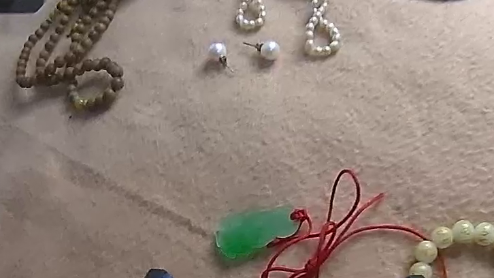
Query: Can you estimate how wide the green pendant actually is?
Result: approximately 1.7 centimetres
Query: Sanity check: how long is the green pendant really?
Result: approximately 3.1 centimetres
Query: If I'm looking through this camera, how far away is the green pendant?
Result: approximately 15.0 centimetres
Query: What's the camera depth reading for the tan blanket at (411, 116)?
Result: approximately 15.6 centimetres
